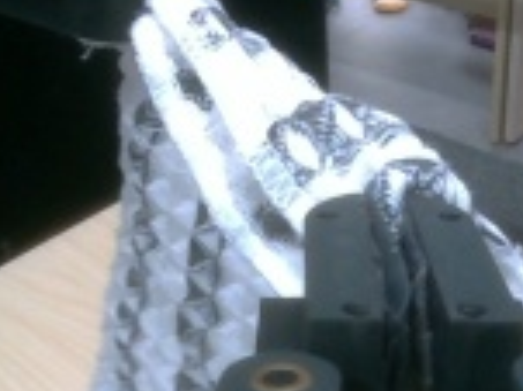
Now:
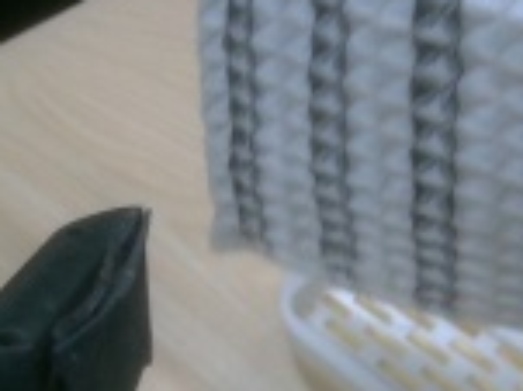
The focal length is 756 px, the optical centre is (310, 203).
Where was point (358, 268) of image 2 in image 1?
out of view
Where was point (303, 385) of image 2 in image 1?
out of view
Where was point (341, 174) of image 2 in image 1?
out of view
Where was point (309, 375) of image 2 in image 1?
out of view
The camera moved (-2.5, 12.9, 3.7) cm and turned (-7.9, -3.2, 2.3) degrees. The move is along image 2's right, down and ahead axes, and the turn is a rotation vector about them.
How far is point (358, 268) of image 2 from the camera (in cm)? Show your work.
In image 1: out of view, so can't triangulate
Estimated depth: about 24.4 cm
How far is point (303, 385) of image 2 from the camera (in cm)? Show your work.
In image 1: out of view, so can't triangulate
Estimated depth: about 31.7 cm
